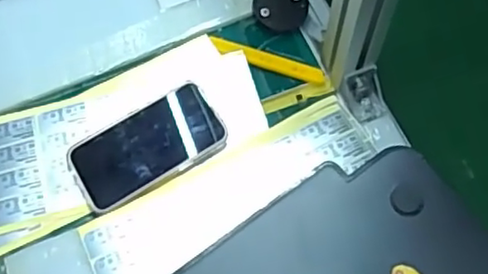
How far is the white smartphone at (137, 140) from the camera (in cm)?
62.1
